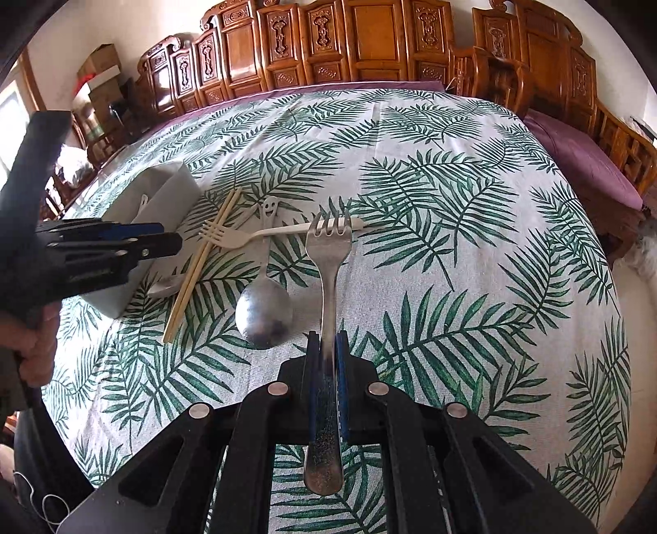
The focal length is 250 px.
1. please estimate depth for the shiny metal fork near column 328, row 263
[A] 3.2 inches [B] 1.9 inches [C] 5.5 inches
[C]
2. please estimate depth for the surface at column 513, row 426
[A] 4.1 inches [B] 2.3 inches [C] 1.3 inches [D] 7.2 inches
[A]
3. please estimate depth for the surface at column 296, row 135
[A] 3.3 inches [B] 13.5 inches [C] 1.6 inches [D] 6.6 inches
[B]
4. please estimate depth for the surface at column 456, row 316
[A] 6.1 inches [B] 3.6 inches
[A]
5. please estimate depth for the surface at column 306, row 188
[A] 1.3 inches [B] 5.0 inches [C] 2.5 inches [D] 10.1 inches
[D]
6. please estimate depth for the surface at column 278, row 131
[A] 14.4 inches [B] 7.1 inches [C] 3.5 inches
[A]
